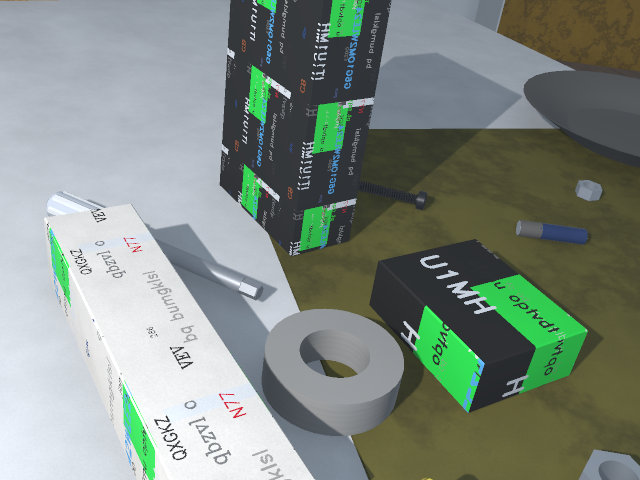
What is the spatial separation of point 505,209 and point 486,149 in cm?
9.8

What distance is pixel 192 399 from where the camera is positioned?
263mm

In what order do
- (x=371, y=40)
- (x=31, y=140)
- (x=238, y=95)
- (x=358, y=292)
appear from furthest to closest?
1. (x=31, y=140)
2. (x=238, y=95)
3. (x=358, y=292)
4. (x=371, y=40)

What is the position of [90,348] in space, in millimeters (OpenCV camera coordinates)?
(-99, 47, 309)

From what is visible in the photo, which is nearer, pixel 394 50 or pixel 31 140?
pixel 31 140

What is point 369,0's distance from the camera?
1.153 feet

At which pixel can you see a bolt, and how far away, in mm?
(394, 194), 481 mm

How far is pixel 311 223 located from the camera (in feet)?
1.345

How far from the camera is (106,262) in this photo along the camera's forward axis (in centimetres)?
32.6

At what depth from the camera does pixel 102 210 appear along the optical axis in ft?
1.188

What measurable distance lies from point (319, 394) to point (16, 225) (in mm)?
219

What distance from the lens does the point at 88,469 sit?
0.279 m

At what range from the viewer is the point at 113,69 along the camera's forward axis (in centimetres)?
63.0

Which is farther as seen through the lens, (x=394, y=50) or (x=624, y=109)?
(x=394, y=50)

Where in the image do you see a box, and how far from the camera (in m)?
(475, 322), 0.335 m

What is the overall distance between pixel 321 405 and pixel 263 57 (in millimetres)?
197

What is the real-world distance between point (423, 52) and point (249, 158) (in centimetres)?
41.9

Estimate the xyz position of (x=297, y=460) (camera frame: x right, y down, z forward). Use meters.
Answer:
(-0.008, 0.075, 0.245)

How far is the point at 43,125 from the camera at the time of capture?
1.711ft
